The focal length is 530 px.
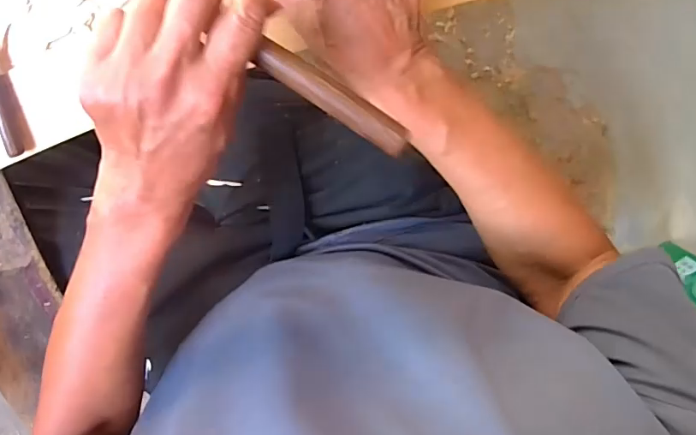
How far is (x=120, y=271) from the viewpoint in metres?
0.307

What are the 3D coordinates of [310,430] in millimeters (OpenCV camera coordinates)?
(-16, 106, 248)

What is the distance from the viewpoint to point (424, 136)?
0.368 m

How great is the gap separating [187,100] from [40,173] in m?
0.340

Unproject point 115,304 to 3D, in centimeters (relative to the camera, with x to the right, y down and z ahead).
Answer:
(-14.9, 5.7, 31.3)

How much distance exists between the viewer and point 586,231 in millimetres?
383

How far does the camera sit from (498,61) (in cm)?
113.4

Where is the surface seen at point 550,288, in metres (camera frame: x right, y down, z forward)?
(0.167, 0.057, 0.406)

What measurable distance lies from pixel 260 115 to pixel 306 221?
10.1 centimetres

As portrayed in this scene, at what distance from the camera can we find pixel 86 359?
32.3cm

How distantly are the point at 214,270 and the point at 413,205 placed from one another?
8.05 inches

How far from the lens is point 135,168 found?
0.907ft

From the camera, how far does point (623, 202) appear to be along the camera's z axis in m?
1.402

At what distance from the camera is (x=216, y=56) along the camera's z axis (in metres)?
0.240

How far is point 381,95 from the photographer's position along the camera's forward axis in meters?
0.359
